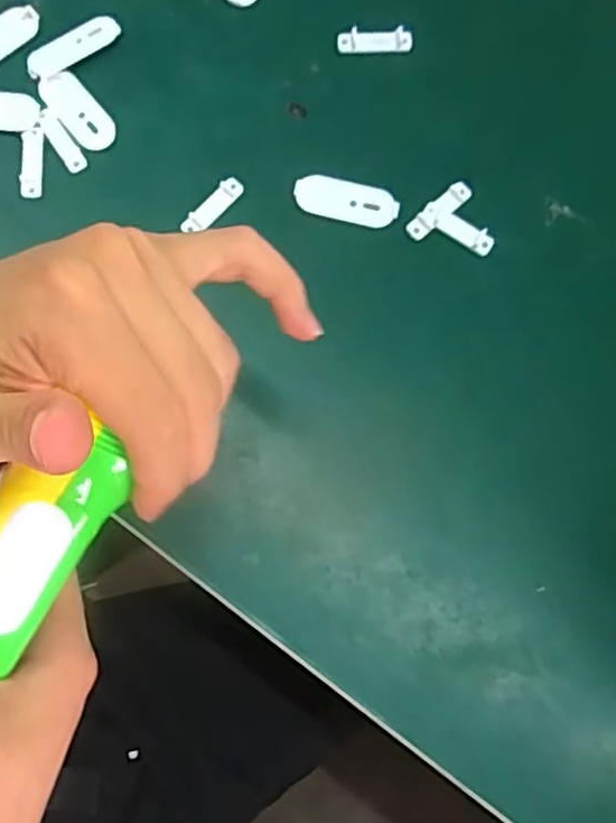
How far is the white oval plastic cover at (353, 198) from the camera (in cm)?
35.8
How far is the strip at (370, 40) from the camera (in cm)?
37.2
